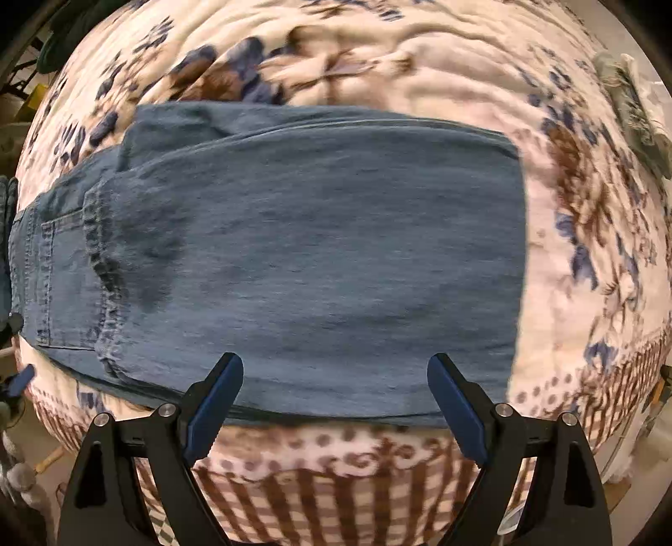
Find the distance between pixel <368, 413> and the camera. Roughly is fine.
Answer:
~13 cm
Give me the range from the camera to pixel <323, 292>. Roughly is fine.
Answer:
~14 cm
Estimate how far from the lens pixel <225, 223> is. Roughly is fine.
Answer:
~15 cm
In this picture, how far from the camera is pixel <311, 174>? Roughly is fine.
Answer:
~14 cm
